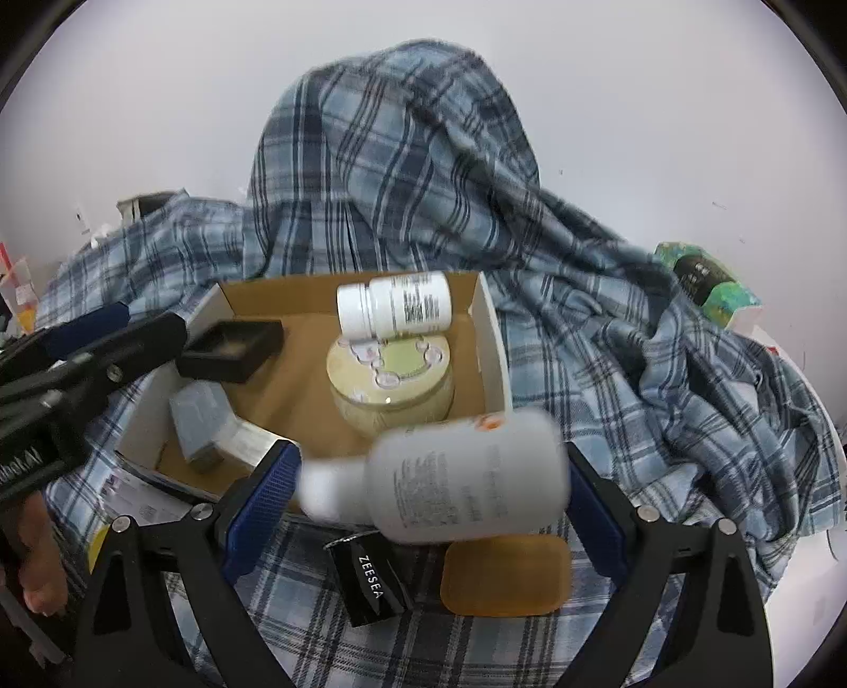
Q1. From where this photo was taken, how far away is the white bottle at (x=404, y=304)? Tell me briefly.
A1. Depth: 16.1 cm.

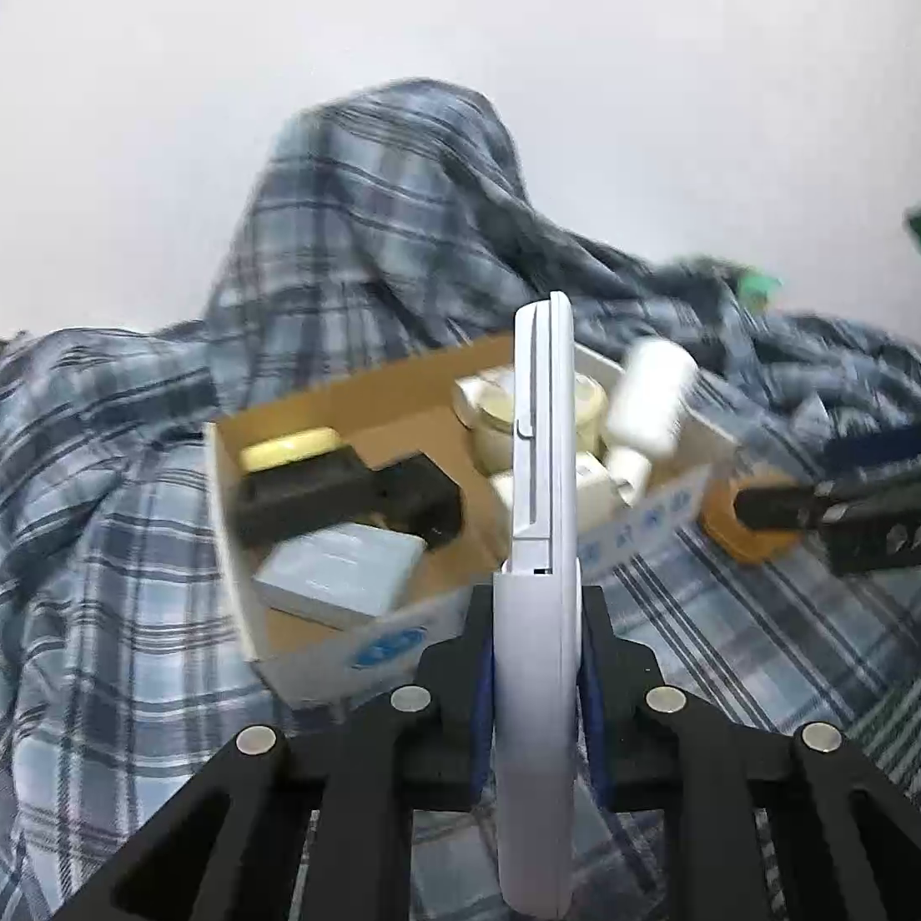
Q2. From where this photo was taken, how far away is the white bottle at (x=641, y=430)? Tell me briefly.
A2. Depth: 24.4 cm.

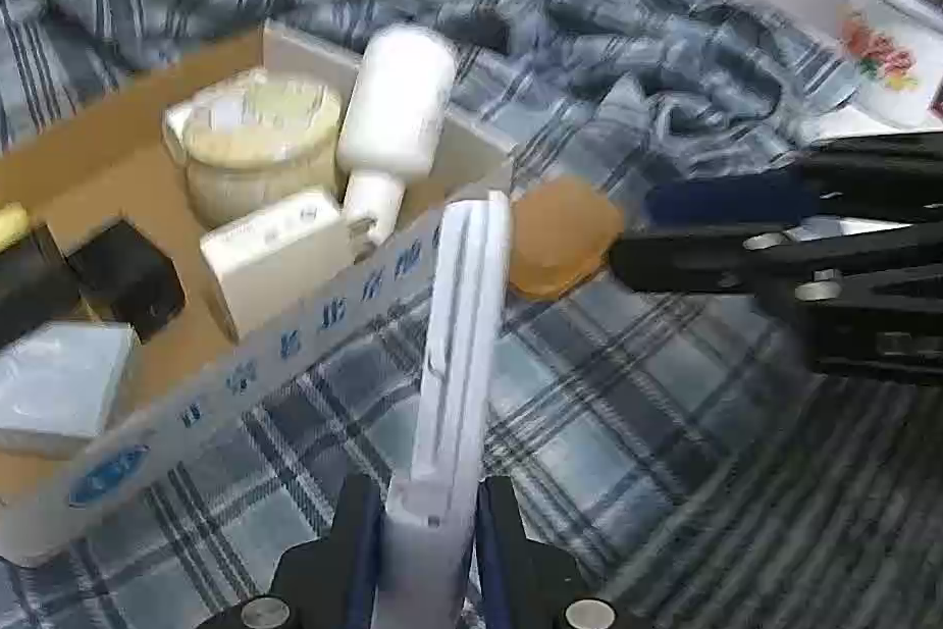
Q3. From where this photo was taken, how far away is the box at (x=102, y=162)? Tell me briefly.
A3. Depth: 28.5 cm.

